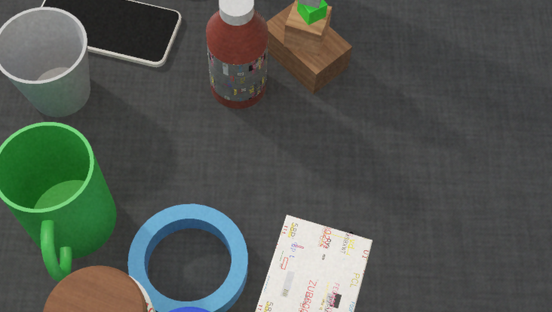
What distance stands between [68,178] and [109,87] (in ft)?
0.360

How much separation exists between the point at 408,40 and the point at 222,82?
21.4cm

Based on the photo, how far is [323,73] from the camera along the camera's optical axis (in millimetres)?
721

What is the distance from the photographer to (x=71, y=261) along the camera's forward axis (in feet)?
2.053

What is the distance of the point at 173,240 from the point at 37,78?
0.735 ft

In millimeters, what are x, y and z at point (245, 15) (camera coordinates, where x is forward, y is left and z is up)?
(622, 26, 120)

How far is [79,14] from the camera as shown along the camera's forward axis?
0.767m

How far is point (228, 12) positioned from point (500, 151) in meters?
0.302

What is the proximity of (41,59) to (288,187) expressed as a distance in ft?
0.910

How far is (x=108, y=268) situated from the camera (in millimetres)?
534

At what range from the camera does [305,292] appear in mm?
481

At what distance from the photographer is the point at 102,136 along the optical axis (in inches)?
28.03

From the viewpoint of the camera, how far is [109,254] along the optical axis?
25.91 inches

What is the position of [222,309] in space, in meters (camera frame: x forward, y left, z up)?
(0.623, 0.046, -0.131)

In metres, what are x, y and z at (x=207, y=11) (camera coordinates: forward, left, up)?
(0.784, 0.073, 0.155)

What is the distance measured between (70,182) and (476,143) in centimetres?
39.4

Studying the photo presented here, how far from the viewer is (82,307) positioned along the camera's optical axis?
0.520 m

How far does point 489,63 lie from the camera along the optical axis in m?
0.766
